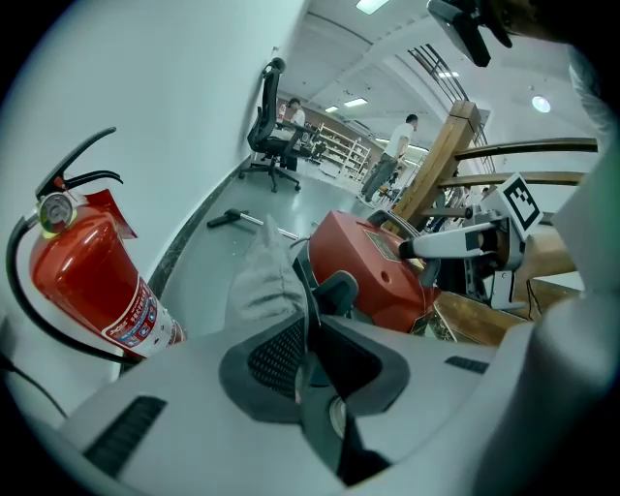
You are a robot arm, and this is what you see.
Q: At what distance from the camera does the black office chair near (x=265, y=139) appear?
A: 101.5 centimetres.
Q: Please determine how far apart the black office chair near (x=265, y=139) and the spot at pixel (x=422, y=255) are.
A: The distance is about 132.8 centimetres.
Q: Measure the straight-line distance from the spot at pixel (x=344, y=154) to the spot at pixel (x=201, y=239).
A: Straight line: 558.1 centimetres.
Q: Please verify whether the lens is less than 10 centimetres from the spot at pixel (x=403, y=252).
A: No
